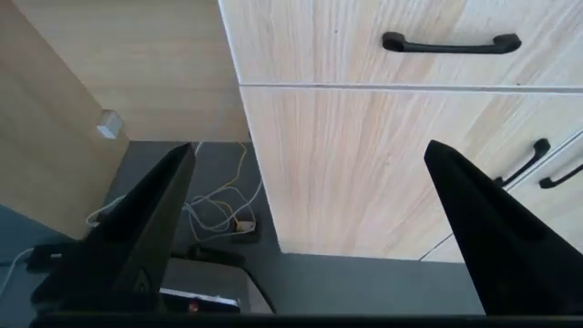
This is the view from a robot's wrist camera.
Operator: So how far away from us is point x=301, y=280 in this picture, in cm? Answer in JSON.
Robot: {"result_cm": 112.2}
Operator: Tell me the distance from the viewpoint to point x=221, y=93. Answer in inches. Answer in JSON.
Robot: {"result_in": 46.6}
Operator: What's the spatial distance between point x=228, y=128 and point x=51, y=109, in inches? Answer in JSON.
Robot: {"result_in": 25.4}
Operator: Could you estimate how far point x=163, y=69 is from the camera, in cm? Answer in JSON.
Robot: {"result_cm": 110.0}
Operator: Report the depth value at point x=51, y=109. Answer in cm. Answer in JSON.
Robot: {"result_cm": 106.1}
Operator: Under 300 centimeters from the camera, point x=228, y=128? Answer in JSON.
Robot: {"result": true}
